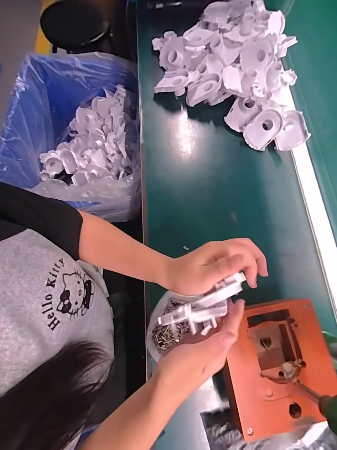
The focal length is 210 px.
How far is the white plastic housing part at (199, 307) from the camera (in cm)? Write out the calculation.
Edge pixels: (159, 324), (244, 275)
Actual size ≈ 11.2 cm
Size in pixels = √((244 - 159)² + (324 - 275)²) = 98 px
Depth = focal length × actual size / size in pixels = 210 × 11.2 / 98 = 24.0 cm
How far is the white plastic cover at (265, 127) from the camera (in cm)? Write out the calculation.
Edge pixels: (279, 113), (248, 145)
Actual size ≈ 10.2 cm
Size in pixels = √((279 - 248)² + (145 - 113)²) = 45 px
Depth = focal length × actual size / size in pixels = 210 × 10.2 / 45 = 47.6 cm
